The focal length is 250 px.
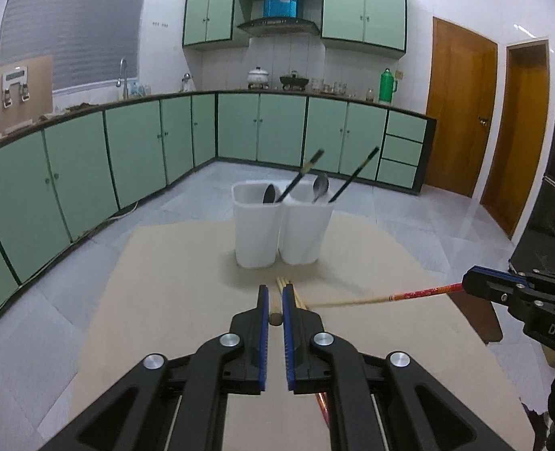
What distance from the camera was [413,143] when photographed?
1.88 metres

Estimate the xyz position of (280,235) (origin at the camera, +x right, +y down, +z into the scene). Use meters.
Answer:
(0.005, 0.015, 0.383)

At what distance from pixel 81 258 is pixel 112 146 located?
706 mm

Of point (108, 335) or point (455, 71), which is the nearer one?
point (108, 335)

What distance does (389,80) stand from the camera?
173.2cm

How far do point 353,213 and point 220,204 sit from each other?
938mm

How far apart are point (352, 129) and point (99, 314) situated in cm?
221.0

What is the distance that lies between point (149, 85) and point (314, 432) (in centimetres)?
267.4

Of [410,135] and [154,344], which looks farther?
[410,135]

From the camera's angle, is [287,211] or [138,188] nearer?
[287,211]

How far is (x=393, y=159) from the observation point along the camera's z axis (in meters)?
2.02

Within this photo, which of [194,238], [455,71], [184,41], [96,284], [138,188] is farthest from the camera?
[184,41]

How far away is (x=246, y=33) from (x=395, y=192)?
2349 mm

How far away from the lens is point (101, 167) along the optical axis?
1.19 metres

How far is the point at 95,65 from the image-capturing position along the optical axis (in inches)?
48.69

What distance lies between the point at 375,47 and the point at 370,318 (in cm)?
238.6

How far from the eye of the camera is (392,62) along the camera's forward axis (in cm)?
197.2

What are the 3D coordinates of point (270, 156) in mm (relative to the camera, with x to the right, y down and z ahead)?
(-73, -688, 2403)

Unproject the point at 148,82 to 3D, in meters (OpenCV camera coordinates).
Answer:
(-1.254, -1.406, 1.869)

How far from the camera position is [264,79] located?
2216mm

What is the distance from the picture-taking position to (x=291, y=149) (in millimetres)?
2301

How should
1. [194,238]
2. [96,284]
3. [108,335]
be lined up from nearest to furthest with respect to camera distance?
1. [108,335]
2. [194,238]
3. [96,284]

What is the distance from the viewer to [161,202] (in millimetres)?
1674
